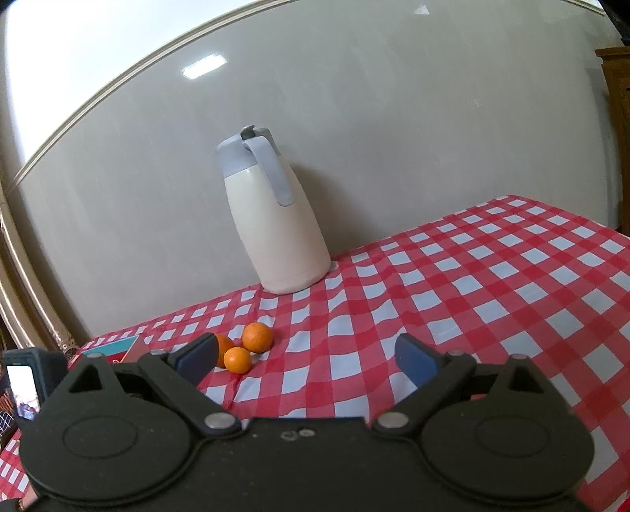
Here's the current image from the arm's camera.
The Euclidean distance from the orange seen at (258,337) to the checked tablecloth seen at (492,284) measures 28.9 centimetres.
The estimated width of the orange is 4.0 centimetres.
